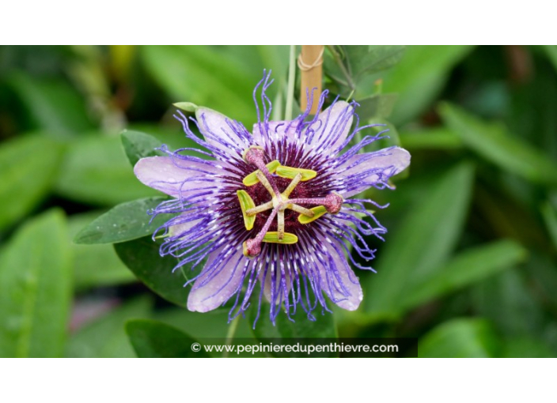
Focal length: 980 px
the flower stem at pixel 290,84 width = 0.2 centimeters
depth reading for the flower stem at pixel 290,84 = 31.9 centimeters
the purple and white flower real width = 8.1 centimeters
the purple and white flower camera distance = 30.0 centimeters
